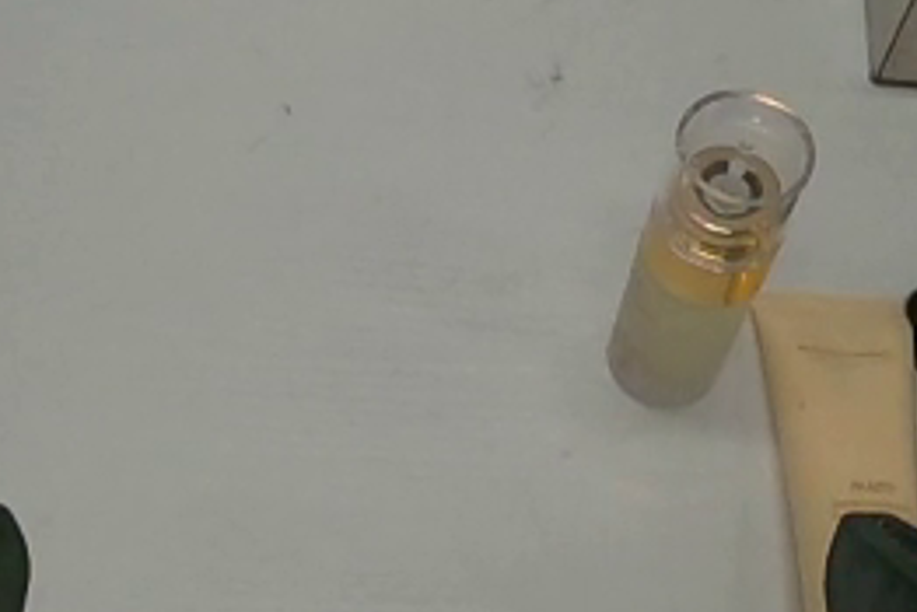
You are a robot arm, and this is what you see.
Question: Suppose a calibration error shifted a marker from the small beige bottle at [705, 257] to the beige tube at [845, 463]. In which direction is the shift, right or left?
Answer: Right.

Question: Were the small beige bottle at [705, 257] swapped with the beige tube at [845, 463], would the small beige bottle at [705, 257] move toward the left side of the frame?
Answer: No.

